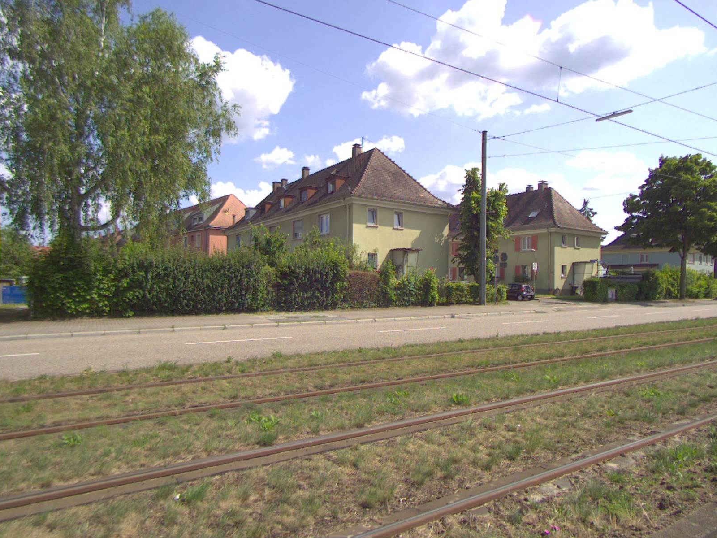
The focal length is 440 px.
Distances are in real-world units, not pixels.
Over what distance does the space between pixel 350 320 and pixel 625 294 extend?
105ft

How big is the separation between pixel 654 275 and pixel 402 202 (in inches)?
1079

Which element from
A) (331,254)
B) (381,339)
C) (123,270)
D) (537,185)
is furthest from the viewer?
(537,185)

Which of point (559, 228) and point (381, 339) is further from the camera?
point (559, 228)

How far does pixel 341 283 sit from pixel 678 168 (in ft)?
105

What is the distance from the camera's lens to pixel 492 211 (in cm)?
3134

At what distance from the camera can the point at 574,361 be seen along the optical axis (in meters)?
8.00

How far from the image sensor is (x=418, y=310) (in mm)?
21479

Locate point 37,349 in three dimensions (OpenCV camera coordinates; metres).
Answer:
(-7.02, 1.70, 9.40)

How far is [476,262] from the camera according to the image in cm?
3137

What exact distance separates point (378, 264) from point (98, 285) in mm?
16927

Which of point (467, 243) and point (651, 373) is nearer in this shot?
point (651, 373)

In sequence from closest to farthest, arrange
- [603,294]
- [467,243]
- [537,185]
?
[467,243], [603,294], [537,185]

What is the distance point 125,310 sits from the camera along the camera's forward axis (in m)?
17.3

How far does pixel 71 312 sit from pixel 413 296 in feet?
55.3

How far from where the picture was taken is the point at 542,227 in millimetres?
43148

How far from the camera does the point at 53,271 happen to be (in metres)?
15.8

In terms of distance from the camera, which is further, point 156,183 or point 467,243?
point 467,243

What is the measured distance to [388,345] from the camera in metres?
9.16

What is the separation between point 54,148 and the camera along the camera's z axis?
14808 millimetres

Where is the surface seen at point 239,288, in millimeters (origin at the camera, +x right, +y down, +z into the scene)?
(-5392, 846, 19744)

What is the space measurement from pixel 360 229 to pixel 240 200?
108ft

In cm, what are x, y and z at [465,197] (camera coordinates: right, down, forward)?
(754, -479, 3140)
